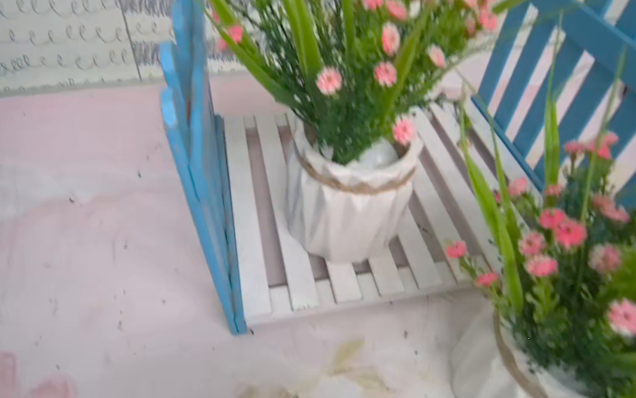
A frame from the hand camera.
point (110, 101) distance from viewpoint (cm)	43.1
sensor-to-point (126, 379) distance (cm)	24.6
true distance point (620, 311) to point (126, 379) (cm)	25.9
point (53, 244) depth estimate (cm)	30.9
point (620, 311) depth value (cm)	12.7
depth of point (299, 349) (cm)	26.6
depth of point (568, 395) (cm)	17.9
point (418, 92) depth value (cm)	20.9
